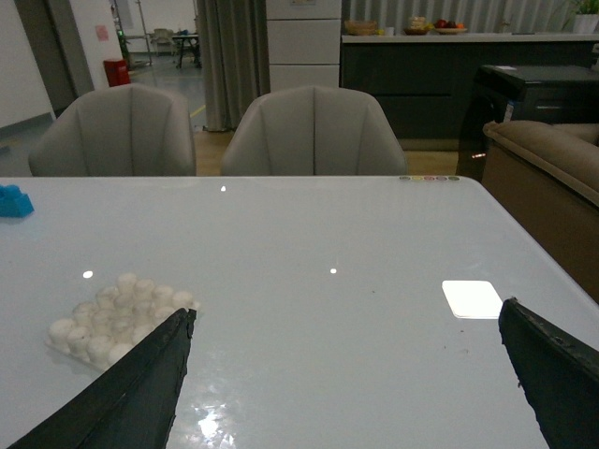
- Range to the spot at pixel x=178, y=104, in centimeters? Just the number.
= 100.8
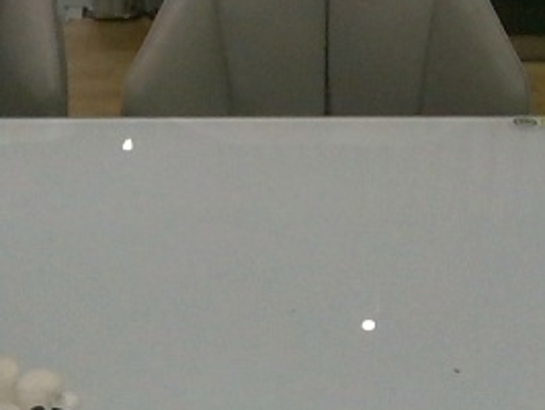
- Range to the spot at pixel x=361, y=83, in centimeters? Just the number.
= 101.4
